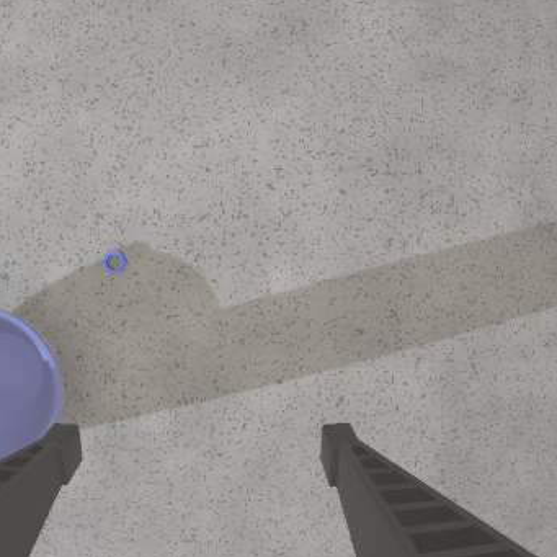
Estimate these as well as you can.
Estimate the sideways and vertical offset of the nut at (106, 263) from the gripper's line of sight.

left 6.6 cm / up 3.3 cm

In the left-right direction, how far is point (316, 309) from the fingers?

right 5.9 cm

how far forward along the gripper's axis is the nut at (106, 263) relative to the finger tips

approximately 17.0 cm

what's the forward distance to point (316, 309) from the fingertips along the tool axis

approximately 18.1 cm

